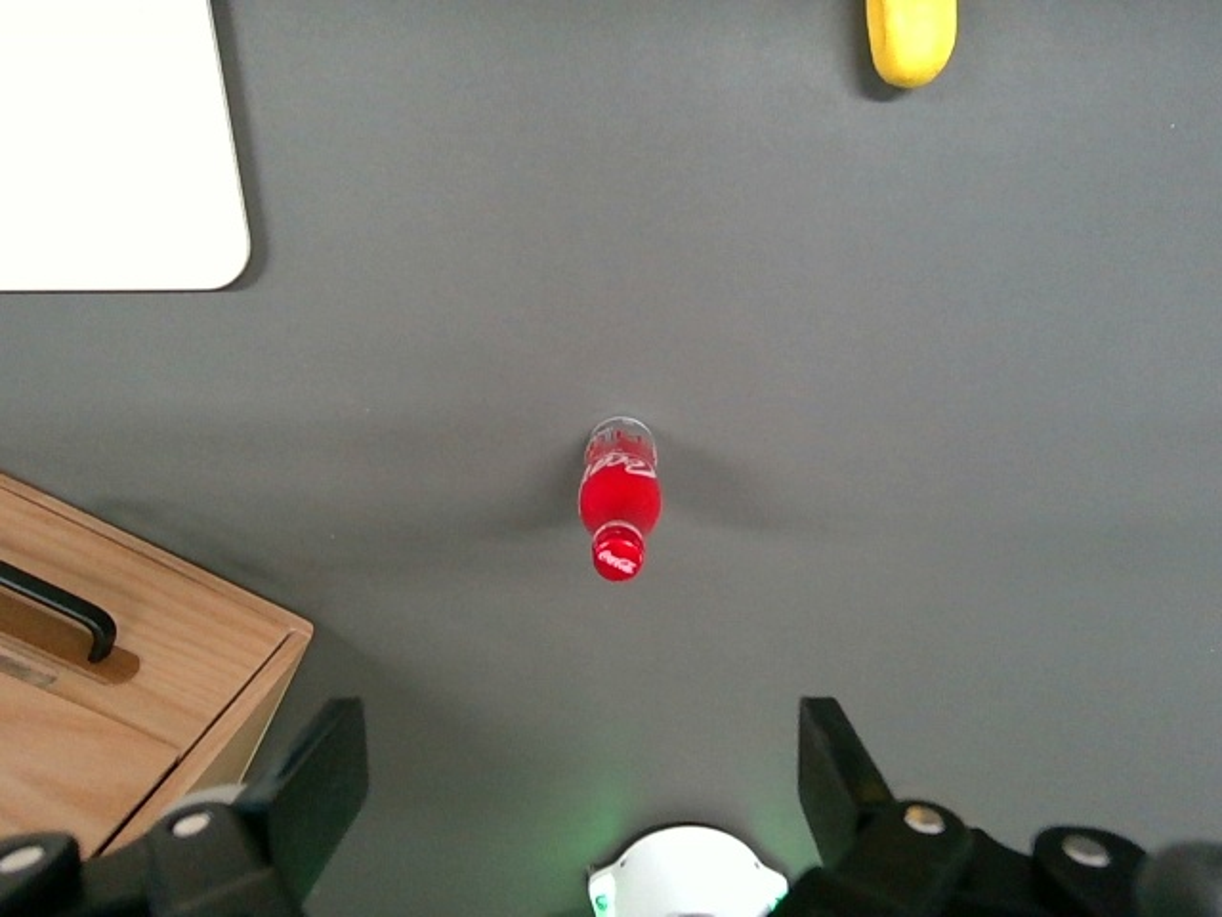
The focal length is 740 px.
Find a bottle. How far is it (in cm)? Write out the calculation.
Location: (621, 495)
Opposite edges: (579, 498), (659, 498)
Apparent size = 659 - 579 = 80 px
True size ~ 4.7 cm
Depth = focal length * true size / apparent size = 740 * 4.7 / 80 = 43.5 cm
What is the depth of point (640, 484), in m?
0.436
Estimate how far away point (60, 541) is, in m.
0.536
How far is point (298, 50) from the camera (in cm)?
47.2
